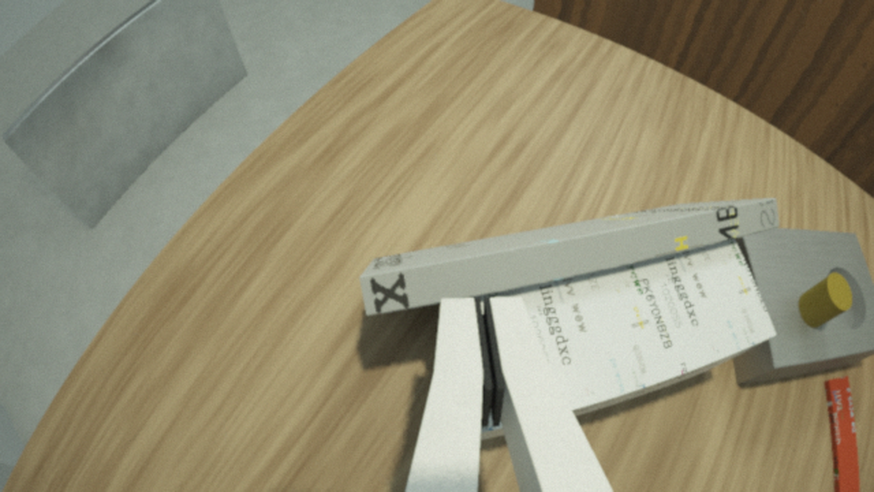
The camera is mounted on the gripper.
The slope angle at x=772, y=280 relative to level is 0 deg.
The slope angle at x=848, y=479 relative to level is 0 deg.
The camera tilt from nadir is 29 deg.
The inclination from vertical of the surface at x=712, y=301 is 90 deg.
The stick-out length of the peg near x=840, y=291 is 2.2 centimeters.
